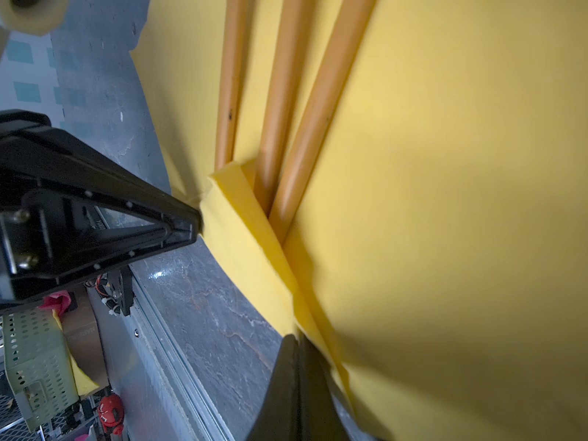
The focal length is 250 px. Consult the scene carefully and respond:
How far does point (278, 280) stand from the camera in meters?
0.088

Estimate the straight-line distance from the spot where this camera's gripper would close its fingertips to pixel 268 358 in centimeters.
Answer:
3.3

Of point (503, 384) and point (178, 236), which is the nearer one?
point (503, 384)

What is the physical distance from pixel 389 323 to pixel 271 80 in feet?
0.245

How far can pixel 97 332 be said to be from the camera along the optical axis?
607 mm

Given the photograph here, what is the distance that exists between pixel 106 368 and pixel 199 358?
0.655 m

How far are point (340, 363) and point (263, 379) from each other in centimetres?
6.2

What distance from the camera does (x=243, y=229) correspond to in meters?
0.087

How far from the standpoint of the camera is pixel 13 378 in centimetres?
49.5

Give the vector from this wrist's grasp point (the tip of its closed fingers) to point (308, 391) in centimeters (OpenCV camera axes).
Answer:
(0.3, -0.4, -2.8)

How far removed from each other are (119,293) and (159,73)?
259 millimetres

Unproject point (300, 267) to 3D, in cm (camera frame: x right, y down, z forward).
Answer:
(0.2, 1.6, 9.0)

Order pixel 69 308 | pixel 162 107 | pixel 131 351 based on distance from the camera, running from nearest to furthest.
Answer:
pixel 162 107 < pixel 131 351 < pixel 69 308

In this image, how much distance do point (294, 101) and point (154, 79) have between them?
117mm

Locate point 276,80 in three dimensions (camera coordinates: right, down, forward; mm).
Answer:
(-5, -39, 71)

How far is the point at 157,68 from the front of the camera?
14.0 cm

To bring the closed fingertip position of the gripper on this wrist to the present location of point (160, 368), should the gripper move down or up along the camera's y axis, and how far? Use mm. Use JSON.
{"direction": "down", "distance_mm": 96}

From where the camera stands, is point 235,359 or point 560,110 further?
point 235,359

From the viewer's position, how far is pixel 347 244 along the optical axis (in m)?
0.075

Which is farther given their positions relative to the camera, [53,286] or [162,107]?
[162,107]

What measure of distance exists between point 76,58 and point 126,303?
279mm

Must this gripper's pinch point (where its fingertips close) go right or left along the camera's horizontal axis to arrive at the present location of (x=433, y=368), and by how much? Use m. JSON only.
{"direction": "right", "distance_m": 0.035}

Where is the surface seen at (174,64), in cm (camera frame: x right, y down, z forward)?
(-6.0, -7.4, 12.4)

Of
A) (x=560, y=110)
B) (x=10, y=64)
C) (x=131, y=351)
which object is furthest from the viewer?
(x=10, y=64)

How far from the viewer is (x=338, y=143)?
0.225 feet

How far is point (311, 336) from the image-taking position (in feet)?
0.279

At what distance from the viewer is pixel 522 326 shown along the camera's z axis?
51mm
